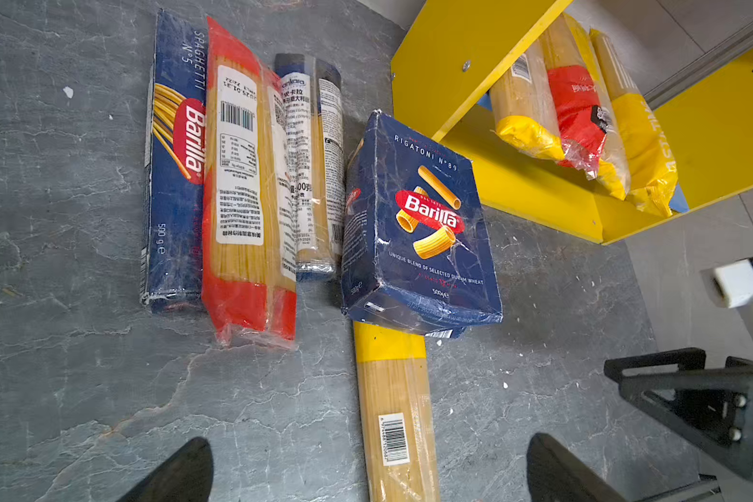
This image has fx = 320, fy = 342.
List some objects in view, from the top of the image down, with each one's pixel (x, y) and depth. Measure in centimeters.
- clear noodle package: [311, 86]; 37.4 cm
- yellow spaghetti package: [522, 101]; 30.0 cm
- red spaghetti package: [583, 123]; 33.0 cm
- yellow spaghetti package: [651, 163]; 39.7 cm
- yellow spaghetti package: [614, 173]; 38.2 cm
- blue rigatoni pasta box: [171, 253]; 24.3 cm
- blue rigatoni pasta box: [417, 258]; 29.5 cm
- clear noodle package: [248, 292]; 24.1 cm

